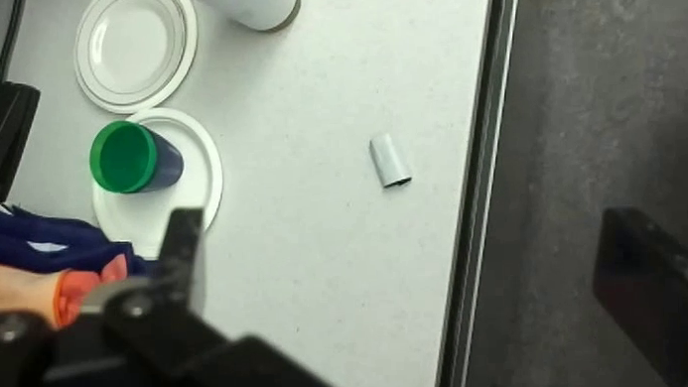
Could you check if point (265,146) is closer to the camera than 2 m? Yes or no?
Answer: Yes.
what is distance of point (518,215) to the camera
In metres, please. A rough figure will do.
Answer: 1.67 m.
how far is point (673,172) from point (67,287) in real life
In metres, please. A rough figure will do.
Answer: 1.27 m.
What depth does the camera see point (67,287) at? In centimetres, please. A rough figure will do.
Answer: 82 cm.
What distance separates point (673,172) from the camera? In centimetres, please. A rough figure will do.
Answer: 160 cm.
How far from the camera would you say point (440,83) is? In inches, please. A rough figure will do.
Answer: 30 in.
